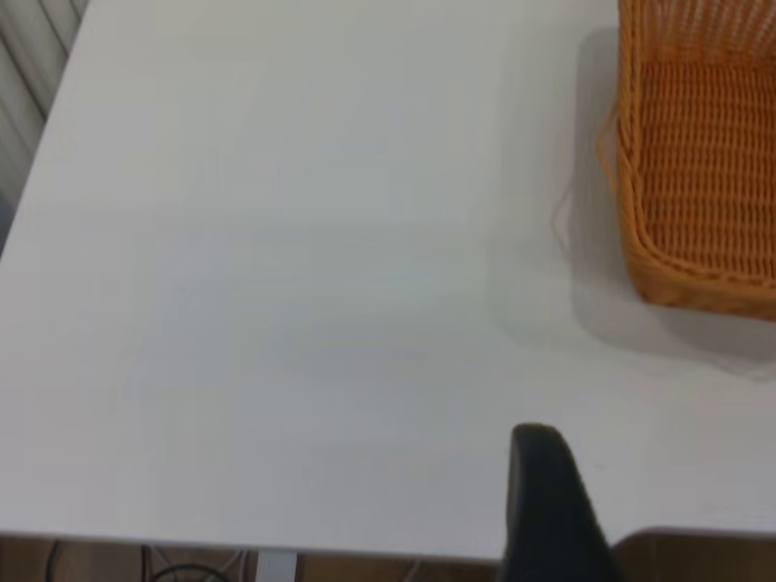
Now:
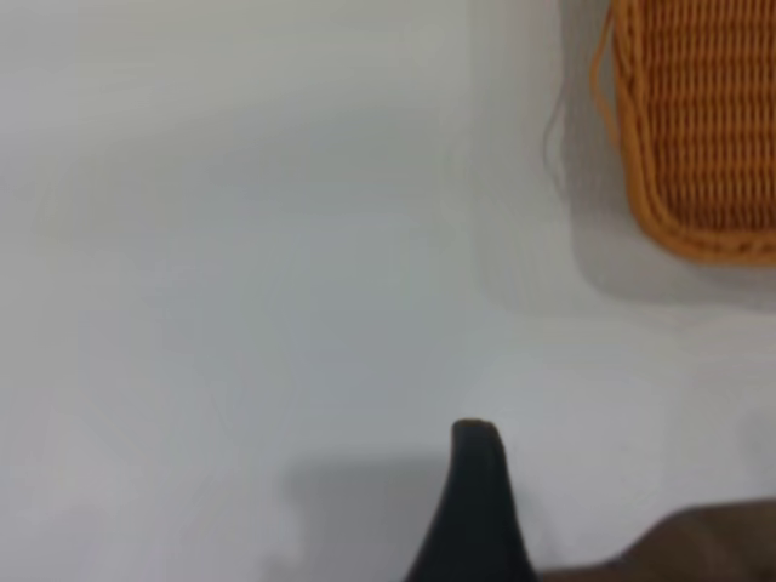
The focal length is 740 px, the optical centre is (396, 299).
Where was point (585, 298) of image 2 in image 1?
[579, 339]
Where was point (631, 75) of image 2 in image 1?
[630, 148]
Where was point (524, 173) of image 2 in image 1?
[535, 237]
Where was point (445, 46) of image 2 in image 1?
[479, 138]
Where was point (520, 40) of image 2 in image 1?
[540, 142]
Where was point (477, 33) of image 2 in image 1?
[506, 132]
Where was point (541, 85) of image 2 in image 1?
[554, 175]
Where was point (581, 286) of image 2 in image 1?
[576, 329]
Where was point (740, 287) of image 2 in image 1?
[714, 348]
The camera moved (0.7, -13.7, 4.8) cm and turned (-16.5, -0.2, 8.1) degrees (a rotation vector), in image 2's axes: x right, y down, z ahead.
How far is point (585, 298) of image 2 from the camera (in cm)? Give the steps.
Same point in image 1: (579, 339)
Lens distortion: small
With the camera's turn undone = (579, 339) rotated by (16.5, 0.2, -8.1) degrees = (576, 96)
Disparity in y = 96 − 298 = -202 px
Pixels from centre = 96 − 299 = -203 px
Depth = (focal length × move down − pixels from centre × move ahead) / disparity = (740 × (-13.7) − (-203) × 4.8) / (-202) = (-10138 − (-974.4)) / (-202) = -9163.6 / (-202) = 45.4 cm
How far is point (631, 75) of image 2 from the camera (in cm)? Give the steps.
Same point in image 1: (630, 148)
Lens distortion: small
With the camera's turn undone = (630, 148) rotated by (16.5, 0.2, -8.1) degrees = (618, -132)
Disparity in y = -132 − 75 = -207 px
Pixels from centre = -132 − 299 = -431 px
Depth = (focal length × move down − pixels from centre × move ahead) / disparity = (740 × (-13.7) − (-431) × 4.8) / (-207) = (-10138 − (-2068.8)) / (-207) = -8069.2 / (-207) = 39.0 cm
